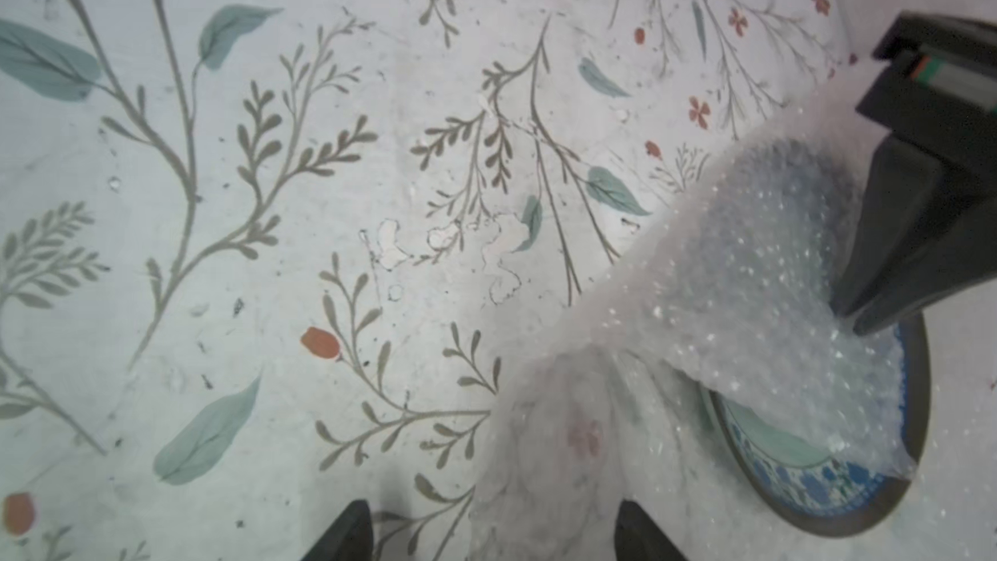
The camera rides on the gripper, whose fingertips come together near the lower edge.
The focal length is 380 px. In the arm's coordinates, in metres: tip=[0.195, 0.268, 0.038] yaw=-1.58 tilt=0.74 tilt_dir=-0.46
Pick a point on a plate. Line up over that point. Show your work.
Plate: at (828, 487)
Where the gripper would land: (464, 496)
Gap right in the image ≈ 0.160 m
Gap up in the image ≈ -0.007 m (as if seen from straight overhead; perspective puts the point's pixel above the landing spot)
Image right, in the arm's axes = (cos(yaw), sin(yaw)) = (cos(-1.58), sin(-1.58)) = (-0.009, -1.000)
Image up, in the arm's axes = (-sin(yaw), cos(yaw)) = (1.000, -0.009)
Move = gap right × image right + gap up × image up = 0.160 × (-0.009, -1.000) + (-0.007) × (1.000, -0.009) = (-0.008, -0.160) m
Target = tip + move = (0.195, 0.268) + (-0.008, -0.160) = (0.187, 0.108) m
Length of the move = √((-0.008)² + (-0.160)²) = 0.160 m
Already lined up (within 0.02 m)? 0.160 ≥ 0.02, so no
